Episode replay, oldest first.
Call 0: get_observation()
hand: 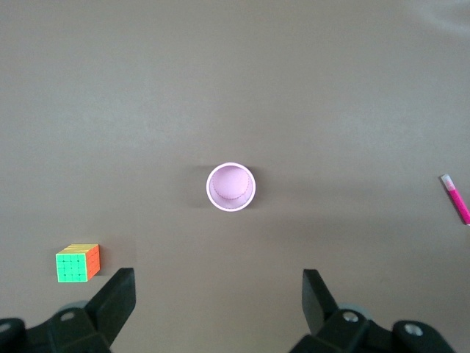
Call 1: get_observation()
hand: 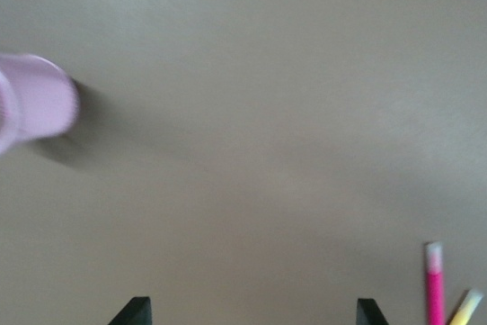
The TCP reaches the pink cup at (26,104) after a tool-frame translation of 19.8 centimeters left, 12.1 centimeters up and 13.4 centimeters forward.
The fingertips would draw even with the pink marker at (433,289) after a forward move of 26.4 centimeters.
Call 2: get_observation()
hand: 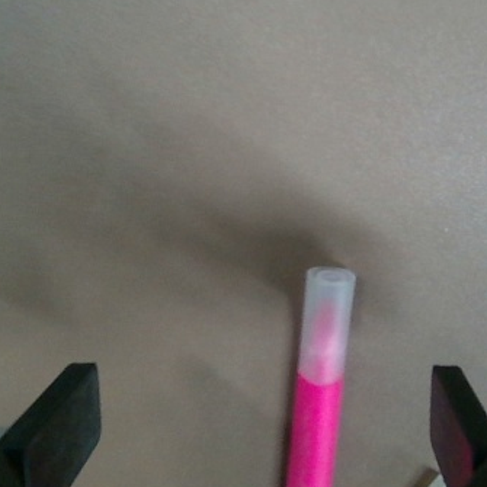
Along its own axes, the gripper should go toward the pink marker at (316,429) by 1.5 centimeters right and 2.1 centimeters down.
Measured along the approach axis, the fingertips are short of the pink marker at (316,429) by 2.2 centimeters.
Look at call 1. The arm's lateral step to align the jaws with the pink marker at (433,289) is 20.7 centimeters right.
